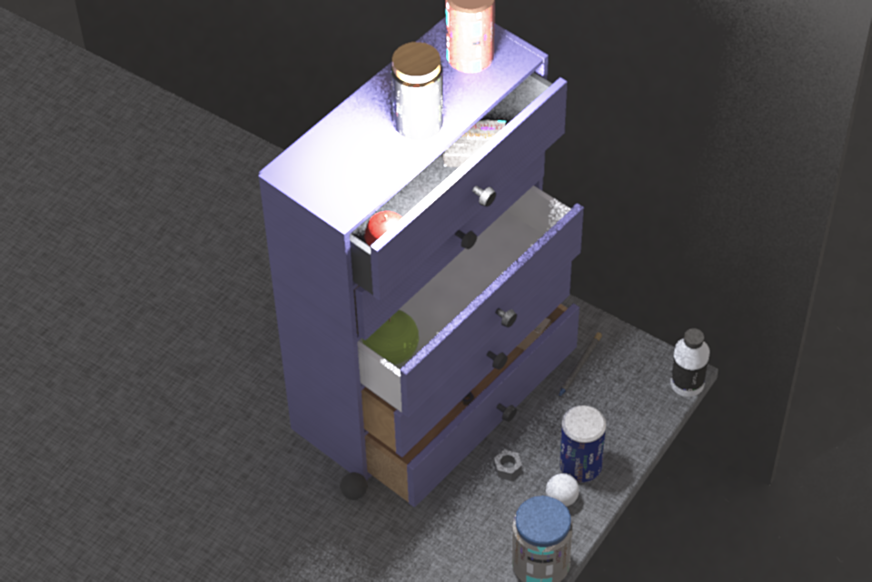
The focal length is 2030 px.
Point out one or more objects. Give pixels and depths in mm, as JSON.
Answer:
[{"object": "nut", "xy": [510, 458], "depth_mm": 3145}]

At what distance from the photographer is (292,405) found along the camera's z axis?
3132 millimetres

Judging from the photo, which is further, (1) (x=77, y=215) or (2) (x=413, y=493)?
(1) (x=77, y=215)

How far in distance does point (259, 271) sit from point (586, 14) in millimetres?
697

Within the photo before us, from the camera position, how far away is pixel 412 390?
2.868 metres

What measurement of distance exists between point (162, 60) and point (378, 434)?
154.1cm

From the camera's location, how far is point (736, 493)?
408.1cm

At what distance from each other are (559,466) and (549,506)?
19.4 cm

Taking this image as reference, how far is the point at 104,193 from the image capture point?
349.8 centimetres

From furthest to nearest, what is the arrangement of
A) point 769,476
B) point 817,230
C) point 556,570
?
point 769,476 → point 817,230 → point 556,570

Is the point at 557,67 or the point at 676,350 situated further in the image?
the point at 557,67

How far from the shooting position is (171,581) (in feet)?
9.955

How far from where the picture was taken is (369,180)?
2707 mm

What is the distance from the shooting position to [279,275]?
2.870 m

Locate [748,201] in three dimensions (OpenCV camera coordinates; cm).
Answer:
(54.0, -15.4, 350.7)

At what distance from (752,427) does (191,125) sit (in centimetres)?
125.5

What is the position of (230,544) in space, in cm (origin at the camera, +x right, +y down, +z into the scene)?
(-31.1, 38.2, 307.2)

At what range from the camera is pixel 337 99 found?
13.192 ft
